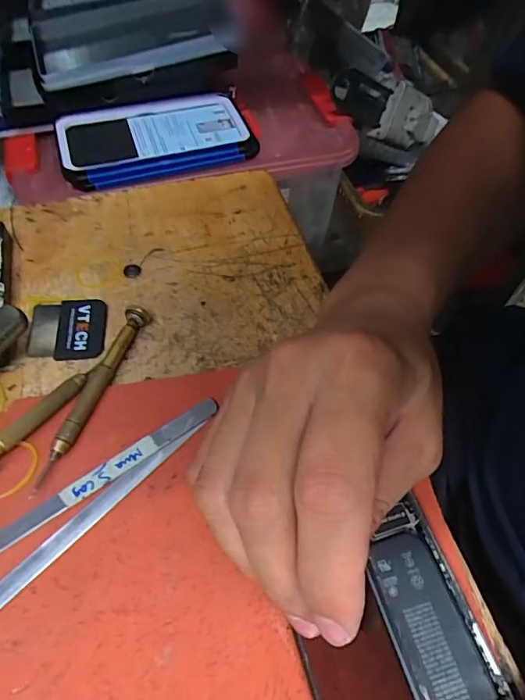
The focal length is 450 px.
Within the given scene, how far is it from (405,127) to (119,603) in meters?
0.49

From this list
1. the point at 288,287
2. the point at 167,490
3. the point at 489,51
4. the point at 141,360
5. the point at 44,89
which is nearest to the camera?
the point at 167,490

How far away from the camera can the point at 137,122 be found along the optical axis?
400 millimetres

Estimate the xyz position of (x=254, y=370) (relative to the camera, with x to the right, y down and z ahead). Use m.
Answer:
(-0.003, 0.008, 0.173)

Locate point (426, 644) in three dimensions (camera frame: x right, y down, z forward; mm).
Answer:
(64, 114, 175)

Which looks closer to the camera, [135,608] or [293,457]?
[293,457]

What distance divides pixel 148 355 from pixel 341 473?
161 mm

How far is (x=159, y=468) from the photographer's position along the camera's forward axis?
21.5cm

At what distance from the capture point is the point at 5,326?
0.22m

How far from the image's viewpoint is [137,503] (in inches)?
8.11

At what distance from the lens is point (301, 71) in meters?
0.48

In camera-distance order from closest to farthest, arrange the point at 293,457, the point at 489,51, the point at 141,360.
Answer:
1. the point at 293,457
2. the point at 141,360
3. the point at 489,51

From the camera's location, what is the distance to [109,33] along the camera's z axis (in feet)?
1.34

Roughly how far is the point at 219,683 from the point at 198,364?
0.480ft

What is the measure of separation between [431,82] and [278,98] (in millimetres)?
318

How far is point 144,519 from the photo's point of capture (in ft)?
0.67

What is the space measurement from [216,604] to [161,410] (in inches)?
3.62

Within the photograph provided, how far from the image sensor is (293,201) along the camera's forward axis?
1.489ft

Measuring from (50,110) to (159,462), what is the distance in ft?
1.09

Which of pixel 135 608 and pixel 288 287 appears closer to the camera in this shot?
pixel 135 608

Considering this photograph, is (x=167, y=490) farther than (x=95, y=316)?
No

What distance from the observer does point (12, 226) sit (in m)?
0.30

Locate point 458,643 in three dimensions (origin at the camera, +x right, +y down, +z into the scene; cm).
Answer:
(7.7, 11.5, 17.7)
